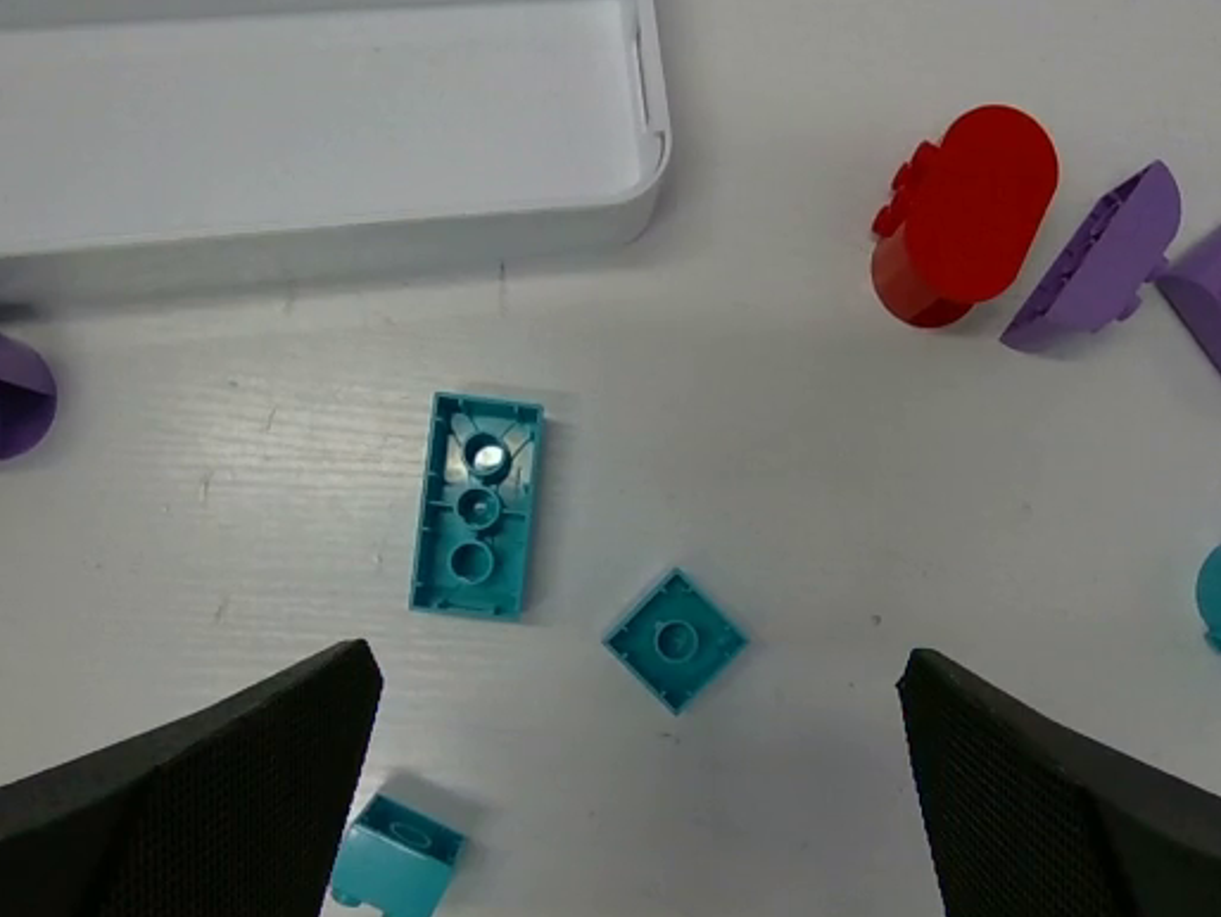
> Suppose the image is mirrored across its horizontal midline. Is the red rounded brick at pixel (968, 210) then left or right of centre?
right
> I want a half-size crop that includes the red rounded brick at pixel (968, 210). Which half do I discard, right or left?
left
